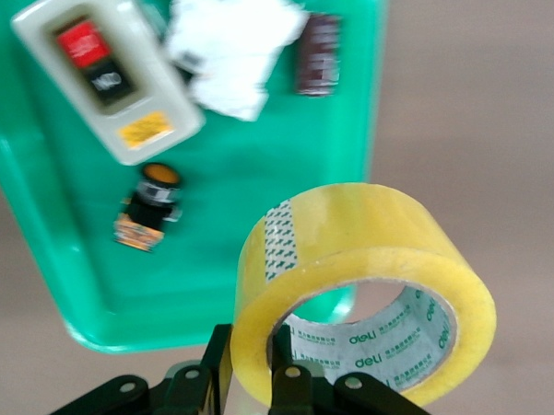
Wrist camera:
> Is the tape at (364, 261) farther from the camera than the green tray at (78, 261)? True or false?
False.
> At what distance from the camera does the black-and-yellow push button at (149, 204) appear?
10.6 inches.
> Give me the range from the camera to the spot at pixel (125, 7).
7.4 inches.
> Figure out whether the spot at pixel (449, 166) or the spot at pixel (144, 8) is nearer the camera.
The spot at pixel (144, 8).
> Less than 3.4 inches between the lens and the spot at pixel (452, 381)? True or false?
False.
